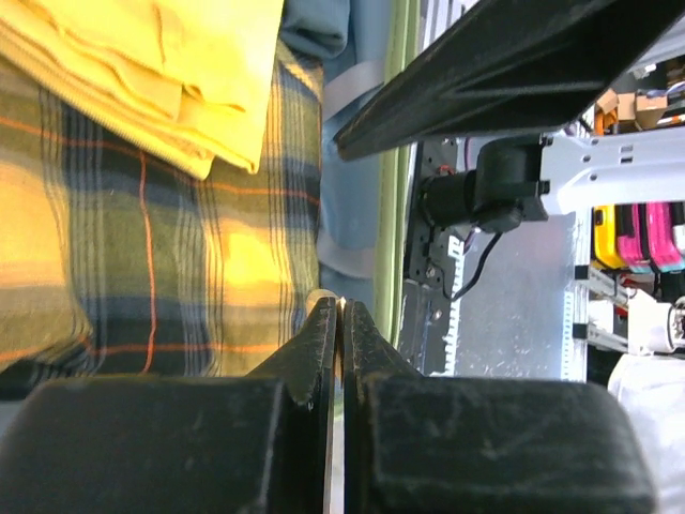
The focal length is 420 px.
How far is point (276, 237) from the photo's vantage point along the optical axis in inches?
10.65

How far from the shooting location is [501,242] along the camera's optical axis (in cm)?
63.3

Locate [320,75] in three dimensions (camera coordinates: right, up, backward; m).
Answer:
(-0.017, 0.144, -0.327)

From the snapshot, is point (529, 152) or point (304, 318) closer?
point (304, 318)

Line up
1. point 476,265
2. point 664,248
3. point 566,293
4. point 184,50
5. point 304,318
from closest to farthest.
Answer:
1. point 184,50
2. point 304,318
3. point 476,265
4. point 566,293
5. point 664,248

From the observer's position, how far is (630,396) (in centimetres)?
90.6

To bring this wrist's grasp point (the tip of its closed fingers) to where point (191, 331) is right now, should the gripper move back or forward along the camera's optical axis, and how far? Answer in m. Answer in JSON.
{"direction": "forward", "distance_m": 0.074}

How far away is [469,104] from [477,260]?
48.8cm

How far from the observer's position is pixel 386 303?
0.287 meters

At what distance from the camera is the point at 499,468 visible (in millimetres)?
31

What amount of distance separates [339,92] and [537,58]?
0.233m

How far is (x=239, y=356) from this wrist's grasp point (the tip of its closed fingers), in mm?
112

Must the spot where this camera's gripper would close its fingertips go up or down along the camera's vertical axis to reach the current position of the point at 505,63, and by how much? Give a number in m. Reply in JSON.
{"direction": "up", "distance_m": 0.070}

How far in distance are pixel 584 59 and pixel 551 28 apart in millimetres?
35

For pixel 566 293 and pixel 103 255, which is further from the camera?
pixel 566 293

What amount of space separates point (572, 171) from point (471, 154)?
22.9 cm

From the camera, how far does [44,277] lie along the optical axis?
0.530 ft

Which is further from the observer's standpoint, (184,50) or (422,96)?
(184,50)

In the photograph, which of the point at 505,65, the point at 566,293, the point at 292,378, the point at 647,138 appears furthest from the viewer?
the point at 566,293

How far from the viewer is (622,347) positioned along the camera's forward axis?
3.012ft

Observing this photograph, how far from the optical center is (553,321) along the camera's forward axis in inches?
29.16

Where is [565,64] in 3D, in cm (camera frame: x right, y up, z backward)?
(6.5, 5.6, -12.0)

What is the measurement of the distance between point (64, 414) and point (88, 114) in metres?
0.214

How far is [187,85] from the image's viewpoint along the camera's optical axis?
21.9 centimetres

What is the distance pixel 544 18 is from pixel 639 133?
1.111 ft

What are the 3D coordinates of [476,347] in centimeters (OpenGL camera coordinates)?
(18.3, -12.0, -56.9)

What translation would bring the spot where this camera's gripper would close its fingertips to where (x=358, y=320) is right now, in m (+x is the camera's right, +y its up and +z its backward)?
(0.007, 0.000, 0.032)
